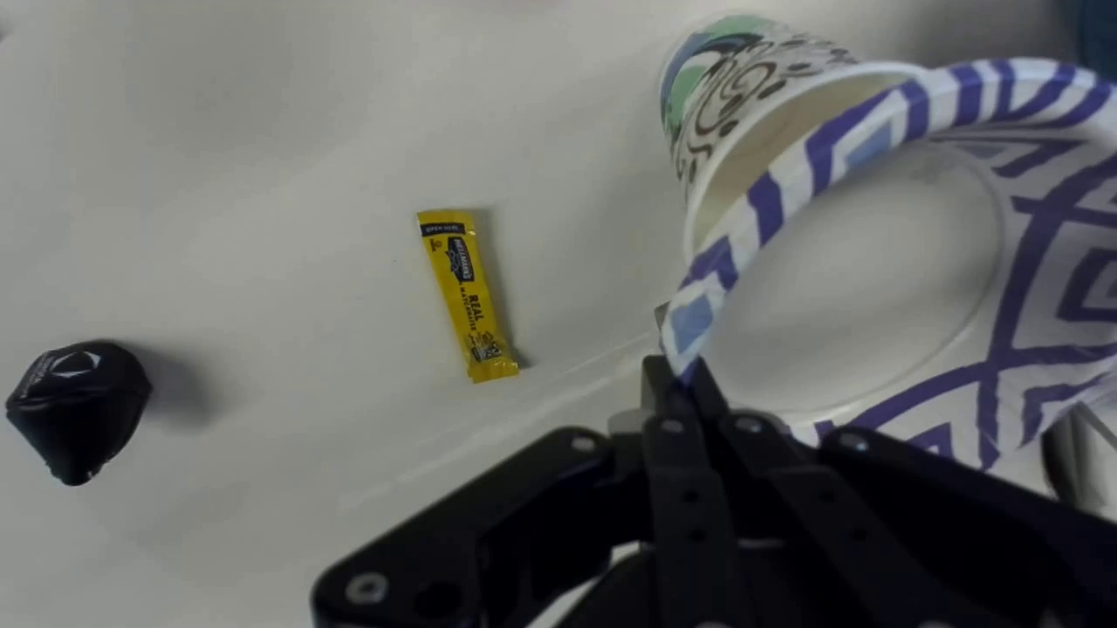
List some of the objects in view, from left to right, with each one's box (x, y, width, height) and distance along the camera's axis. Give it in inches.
black plastic object: [6, 341, 146, 145], 12.2 in
yellow condiment packet: [417, 210, 102, 173], 12.2 in
patterned paper cup: [659, 15, 267, 246], 7.4 in

